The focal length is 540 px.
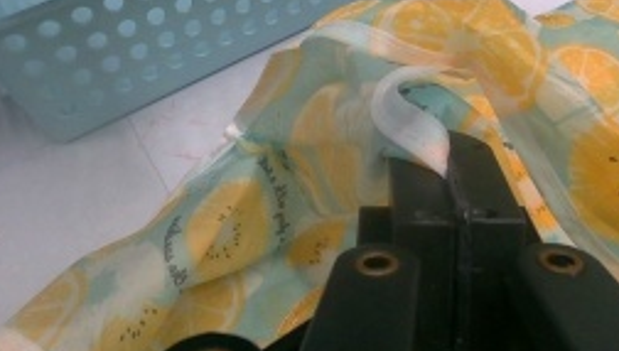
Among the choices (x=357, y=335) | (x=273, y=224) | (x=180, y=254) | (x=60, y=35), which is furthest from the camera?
(x=60, y=35)

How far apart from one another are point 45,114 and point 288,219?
146 millimetres

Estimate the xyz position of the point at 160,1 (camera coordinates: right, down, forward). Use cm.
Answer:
(-7.1, -8.5, 26.7)

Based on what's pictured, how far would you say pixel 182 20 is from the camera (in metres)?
0.282

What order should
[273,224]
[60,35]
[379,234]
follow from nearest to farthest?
[379,234] < [273,224] < [60,35]

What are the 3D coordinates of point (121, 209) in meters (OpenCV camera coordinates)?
(-0.089, 0.016, 0.275)

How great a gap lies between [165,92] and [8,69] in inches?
3.05

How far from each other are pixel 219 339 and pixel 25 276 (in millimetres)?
232

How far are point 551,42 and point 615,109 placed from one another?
0.052 metres

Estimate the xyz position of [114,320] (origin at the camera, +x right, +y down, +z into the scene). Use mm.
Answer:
(-61, 46, 183)

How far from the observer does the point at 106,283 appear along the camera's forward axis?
0.189 meters

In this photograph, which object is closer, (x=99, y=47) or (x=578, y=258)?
(x=578, y=258)

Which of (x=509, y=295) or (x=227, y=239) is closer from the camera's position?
(x=509, y=295)

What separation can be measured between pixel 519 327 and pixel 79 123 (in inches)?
10.82

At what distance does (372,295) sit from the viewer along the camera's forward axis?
0.066 m

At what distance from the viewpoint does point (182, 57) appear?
30.0cm

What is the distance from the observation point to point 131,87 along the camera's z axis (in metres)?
0.298

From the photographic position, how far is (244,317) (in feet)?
0.732

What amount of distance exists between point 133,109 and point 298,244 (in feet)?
0.459

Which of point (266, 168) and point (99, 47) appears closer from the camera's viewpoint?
point (266, 168)

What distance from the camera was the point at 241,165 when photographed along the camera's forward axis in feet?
0.677

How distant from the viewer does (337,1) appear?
0.327 meters

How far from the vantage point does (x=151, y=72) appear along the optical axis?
0.298 meters
